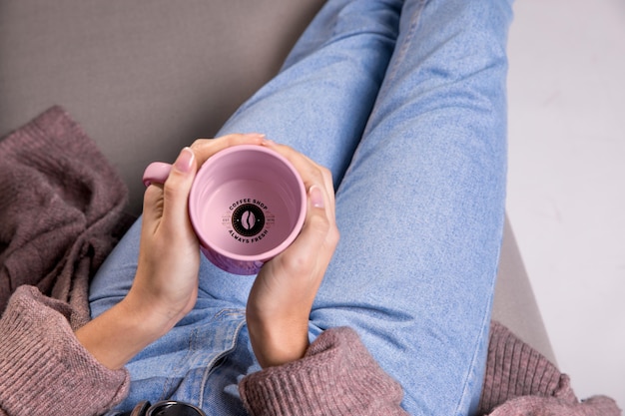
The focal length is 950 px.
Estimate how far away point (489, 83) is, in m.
0.898
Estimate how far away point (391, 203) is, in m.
0.823
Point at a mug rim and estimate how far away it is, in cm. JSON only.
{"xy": [266, 252], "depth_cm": 64.6}
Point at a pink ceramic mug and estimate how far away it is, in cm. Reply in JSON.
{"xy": [243, 207], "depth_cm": 72.2}
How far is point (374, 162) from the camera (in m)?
0.865
